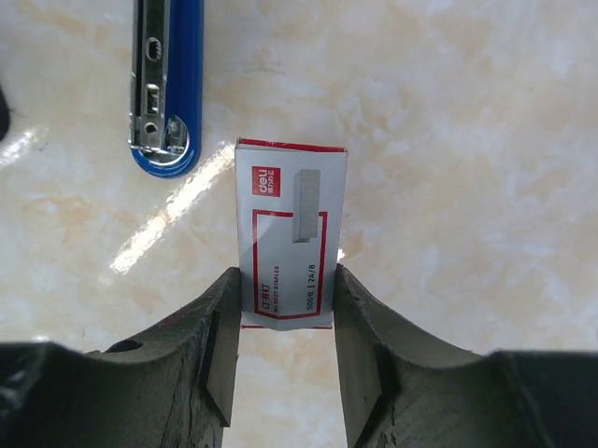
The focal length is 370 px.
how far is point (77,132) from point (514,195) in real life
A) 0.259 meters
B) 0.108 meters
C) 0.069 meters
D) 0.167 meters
A
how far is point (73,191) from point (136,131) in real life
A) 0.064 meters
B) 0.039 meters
A
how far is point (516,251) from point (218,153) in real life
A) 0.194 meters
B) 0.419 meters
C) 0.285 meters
A
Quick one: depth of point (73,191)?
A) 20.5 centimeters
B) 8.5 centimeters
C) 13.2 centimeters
A
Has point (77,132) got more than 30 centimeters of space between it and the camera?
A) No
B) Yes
A
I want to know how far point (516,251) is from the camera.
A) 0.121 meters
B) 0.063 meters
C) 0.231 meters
C
